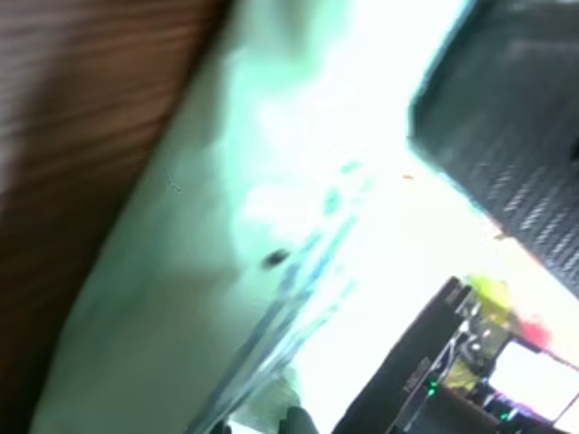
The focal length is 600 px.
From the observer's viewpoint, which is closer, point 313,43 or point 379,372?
point 313,43

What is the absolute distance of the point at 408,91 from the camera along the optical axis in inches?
2.52

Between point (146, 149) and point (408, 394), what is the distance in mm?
378

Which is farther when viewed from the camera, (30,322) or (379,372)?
(379,372)

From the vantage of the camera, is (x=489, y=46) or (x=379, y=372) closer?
(x=489, y=46)

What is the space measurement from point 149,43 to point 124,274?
0.026 m

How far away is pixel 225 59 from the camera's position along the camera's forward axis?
0.203 ft

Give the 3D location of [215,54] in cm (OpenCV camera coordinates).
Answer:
(-0.8, -1.7, 6.2)

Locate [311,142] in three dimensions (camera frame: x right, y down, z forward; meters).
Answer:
(0.002, -0.008, 0.068)

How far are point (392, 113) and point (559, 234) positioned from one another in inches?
0.93

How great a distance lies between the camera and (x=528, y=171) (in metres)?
0.063

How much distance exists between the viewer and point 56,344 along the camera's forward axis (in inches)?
2.65

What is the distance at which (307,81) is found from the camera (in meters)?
0.064

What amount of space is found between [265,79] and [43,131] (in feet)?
0.078

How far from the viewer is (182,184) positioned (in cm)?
6.5

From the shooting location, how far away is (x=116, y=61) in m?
0.052

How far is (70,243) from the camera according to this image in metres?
0.060

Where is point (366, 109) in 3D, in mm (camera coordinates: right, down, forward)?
(8, -12, 67)

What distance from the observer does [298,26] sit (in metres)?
0.061

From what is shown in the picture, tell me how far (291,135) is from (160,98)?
0.049 ft
